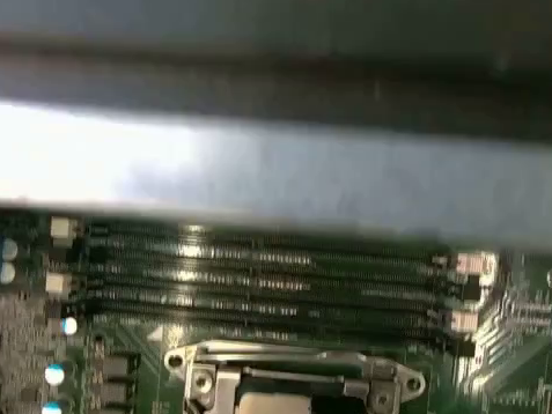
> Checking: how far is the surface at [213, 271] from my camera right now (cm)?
I'd estimate 18.3 centimetres.
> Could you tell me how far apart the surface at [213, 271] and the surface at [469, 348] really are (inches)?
Looks like 4.0 inches.
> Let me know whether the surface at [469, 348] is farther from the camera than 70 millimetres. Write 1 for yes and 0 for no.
1
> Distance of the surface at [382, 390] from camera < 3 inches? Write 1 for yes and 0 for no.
0
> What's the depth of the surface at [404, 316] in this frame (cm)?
Looks like 17.4 centimetres.
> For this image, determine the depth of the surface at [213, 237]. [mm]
About 179 millimetres.
